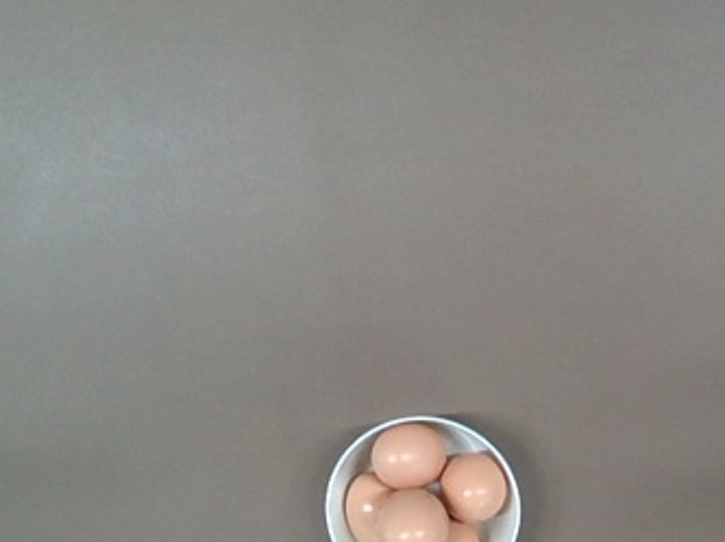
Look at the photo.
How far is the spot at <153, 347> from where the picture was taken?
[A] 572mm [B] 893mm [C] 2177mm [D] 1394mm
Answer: A
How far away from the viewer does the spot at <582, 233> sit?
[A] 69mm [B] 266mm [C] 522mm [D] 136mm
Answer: C
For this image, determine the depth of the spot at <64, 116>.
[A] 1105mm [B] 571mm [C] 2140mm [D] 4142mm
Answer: B
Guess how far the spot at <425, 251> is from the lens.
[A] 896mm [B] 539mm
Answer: B
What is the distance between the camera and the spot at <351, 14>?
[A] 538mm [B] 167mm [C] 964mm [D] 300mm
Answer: A
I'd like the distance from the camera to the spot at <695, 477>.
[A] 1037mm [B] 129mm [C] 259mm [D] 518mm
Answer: D
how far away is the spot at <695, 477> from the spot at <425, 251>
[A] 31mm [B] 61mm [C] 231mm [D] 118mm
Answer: C
